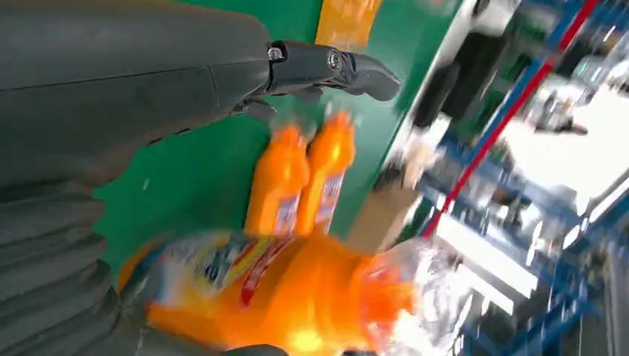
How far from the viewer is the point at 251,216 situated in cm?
44.6

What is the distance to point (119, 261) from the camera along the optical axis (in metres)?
0.342

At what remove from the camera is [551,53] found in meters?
1.516

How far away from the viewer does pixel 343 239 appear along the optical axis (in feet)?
3.157

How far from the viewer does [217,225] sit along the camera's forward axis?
17.29 inches

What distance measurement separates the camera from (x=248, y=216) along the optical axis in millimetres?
454
